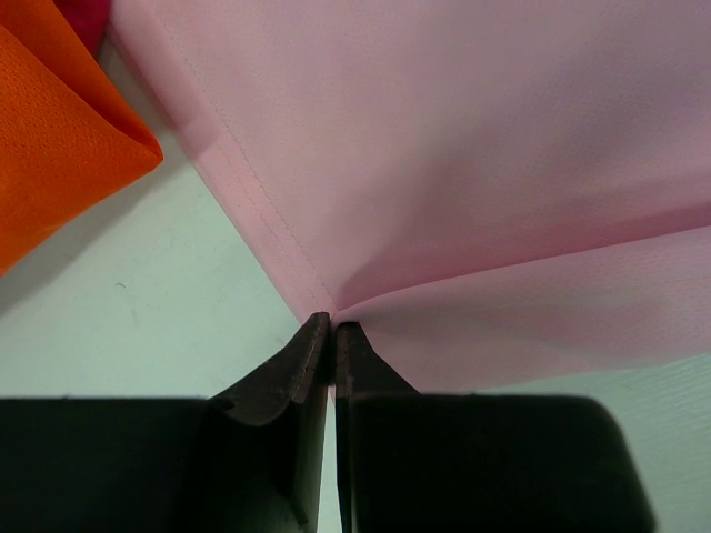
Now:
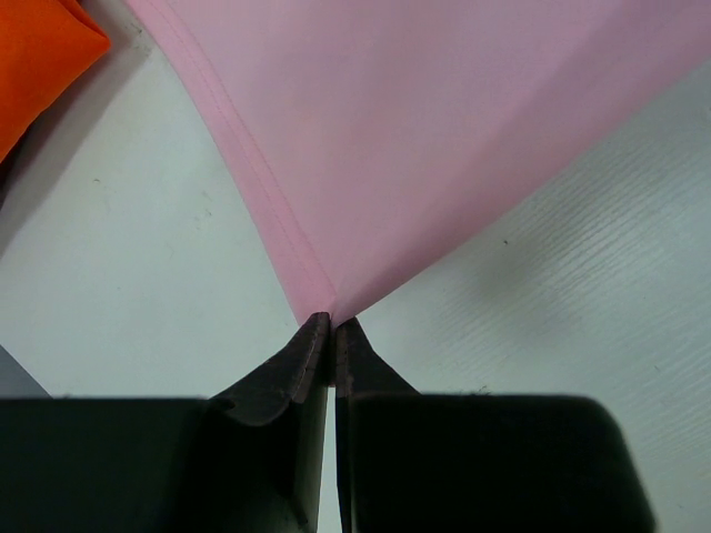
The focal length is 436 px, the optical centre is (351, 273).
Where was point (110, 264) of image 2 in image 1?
[137, 379]
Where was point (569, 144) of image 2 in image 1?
out of view
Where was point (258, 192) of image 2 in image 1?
hidden
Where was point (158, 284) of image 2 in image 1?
hidden
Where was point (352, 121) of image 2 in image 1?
[541, 321]
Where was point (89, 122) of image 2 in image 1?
[110, 214]
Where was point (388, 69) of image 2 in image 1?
[628, 273]
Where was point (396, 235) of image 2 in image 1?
hidden
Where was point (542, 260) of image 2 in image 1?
out of view
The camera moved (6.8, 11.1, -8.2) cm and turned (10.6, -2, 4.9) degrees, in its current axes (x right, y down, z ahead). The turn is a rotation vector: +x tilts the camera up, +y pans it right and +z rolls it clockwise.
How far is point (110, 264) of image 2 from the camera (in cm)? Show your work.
In image 1: (137, 379)
Lens distortion: small
Corrected for the turn = (137, 379) rotated by (-10.6, 2, -4.9) degrees = (155, 486)
Shift in y = 486 - 264 = 222 px
Pixels from centre = 486 - 273 = 213 px
Depth = (focal length * move down - pixels from centre * move ahead) / shift = (436 * 11.1 - 213 * (-8.2)) / 222 = (4839.6 - (-1746.6)) / 222 = 6586.2 / 222 = 29.7 cm
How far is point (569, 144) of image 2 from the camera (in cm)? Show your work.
In image 1: out of view, so can't triangulate
Depth by eye ≈ 19.2 cm
